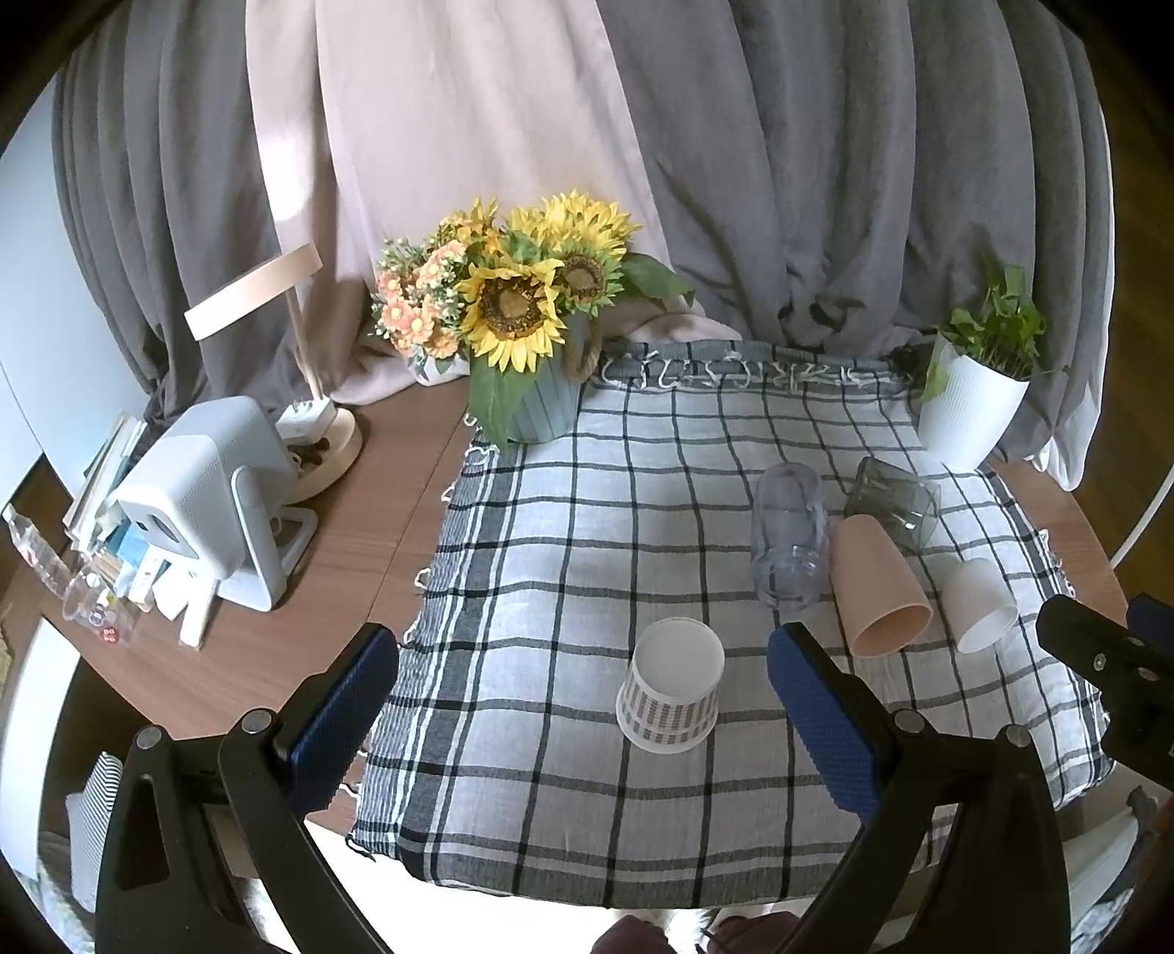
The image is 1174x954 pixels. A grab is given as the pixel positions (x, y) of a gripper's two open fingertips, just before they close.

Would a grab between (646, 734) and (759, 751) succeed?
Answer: No

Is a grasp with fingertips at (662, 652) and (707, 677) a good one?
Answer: No

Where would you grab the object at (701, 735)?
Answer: [[613, 677], [730, 698]]

